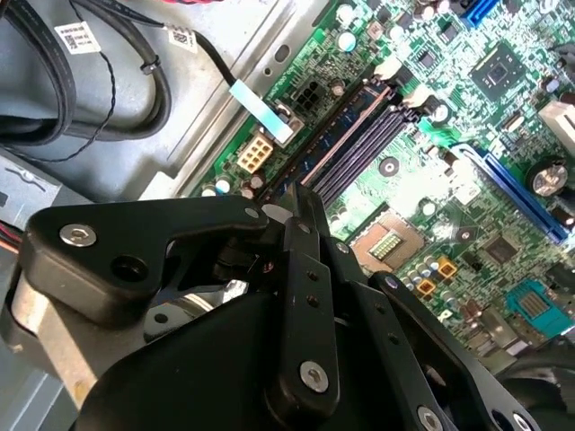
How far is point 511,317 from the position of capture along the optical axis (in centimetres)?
25.2

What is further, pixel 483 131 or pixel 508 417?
pixel 483 131

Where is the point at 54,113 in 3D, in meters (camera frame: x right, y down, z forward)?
(-0.125, -0.055, 0.190)

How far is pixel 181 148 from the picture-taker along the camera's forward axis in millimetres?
208

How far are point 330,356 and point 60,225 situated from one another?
0.060m

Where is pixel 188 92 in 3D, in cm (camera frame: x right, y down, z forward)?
(-5.4, -6.7, 19.4)

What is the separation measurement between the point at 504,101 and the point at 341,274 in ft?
0.511

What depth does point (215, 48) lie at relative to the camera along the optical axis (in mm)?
185

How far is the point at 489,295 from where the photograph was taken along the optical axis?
0.258 meters

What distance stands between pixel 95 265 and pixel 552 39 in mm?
226

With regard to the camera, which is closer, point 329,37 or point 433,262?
point 329,37

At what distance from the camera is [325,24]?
170mm

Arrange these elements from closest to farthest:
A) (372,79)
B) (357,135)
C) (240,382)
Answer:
(240,382) < (372,79) < (357,135)

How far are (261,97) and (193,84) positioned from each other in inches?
1.50

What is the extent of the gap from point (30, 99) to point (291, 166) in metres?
0.142

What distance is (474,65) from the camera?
0.182m

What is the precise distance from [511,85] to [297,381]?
19.8 cm

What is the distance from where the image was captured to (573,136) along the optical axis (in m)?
0.188

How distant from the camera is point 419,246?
231 mm

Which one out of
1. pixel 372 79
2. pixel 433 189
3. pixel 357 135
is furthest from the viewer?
pixel 433 189

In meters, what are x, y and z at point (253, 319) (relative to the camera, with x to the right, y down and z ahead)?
(-0.007, 0.023, 0.079)

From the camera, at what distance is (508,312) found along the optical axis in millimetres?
256

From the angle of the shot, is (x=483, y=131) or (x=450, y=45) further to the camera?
(x=483, y=131)
